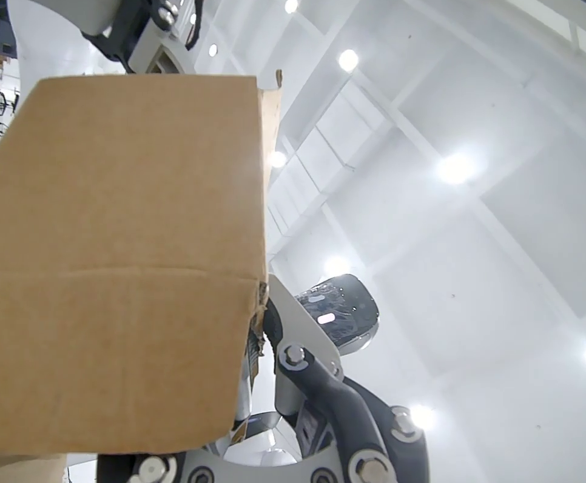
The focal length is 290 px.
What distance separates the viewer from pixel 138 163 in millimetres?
77

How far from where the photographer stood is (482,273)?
11.792 ft

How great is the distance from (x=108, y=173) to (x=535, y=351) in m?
4.27

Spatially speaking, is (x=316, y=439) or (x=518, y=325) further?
(x=518, y=325)

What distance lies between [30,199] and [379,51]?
18.932 feet

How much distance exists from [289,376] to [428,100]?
16.740 feet

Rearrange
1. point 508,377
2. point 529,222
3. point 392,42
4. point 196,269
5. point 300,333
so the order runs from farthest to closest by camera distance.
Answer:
point 392,42 → point 529,222 → point 508,377 → point 300,333 → point 196,269

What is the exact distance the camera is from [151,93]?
9.5 centimetres

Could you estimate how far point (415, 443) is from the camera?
68mm

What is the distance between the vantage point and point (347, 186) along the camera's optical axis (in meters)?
4.79

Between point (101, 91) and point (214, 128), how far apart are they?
0.04 meters

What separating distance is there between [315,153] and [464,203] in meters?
2.29

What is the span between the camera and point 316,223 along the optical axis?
485.9cm

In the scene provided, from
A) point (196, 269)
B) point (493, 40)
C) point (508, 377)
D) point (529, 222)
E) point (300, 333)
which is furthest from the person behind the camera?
point (493, 40)

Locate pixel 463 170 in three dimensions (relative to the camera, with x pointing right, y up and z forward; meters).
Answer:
(2.209, 0.912, 4.075)

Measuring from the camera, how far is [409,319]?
12.832 ft

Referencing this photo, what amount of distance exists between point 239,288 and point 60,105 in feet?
0.28

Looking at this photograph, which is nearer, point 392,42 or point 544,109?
point 544,109

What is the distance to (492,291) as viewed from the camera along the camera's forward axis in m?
3.50

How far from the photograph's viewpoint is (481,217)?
3.77 m

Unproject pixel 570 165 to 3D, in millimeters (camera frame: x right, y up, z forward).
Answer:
(3149, 874, 3509)

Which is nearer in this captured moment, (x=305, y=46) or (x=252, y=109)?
(x=252, y=109)

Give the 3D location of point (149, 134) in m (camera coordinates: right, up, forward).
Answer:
(-0.042, 0.032, 0.085)
